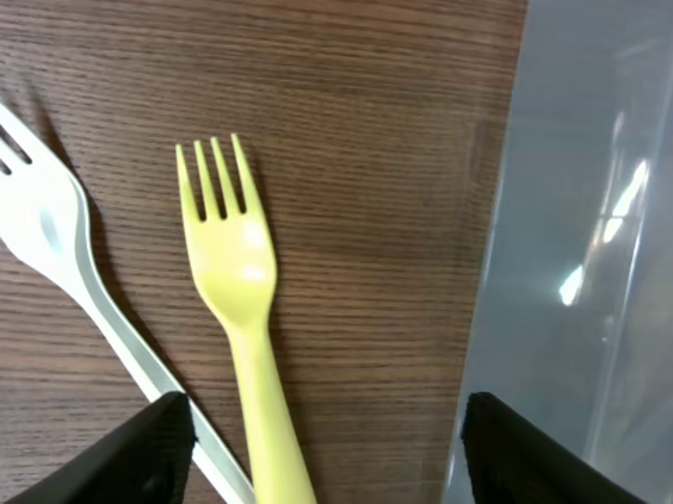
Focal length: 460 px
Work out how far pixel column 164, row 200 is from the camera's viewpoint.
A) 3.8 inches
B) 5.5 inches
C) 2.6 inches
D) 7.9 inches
B
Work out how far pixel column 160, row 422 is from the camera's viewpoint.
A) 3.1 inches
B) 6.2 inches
A
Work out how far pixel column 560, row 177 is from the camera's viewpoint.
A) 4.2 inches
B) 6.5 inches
B
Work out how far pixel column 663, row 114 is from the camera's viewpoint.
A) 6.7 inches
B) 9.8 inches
A
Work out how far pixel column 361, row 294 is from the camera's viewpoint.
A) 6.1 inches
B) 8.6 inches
A
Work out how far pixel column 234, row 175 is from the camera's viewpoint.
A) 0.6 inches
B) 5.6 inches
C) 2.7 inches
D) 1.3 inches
B
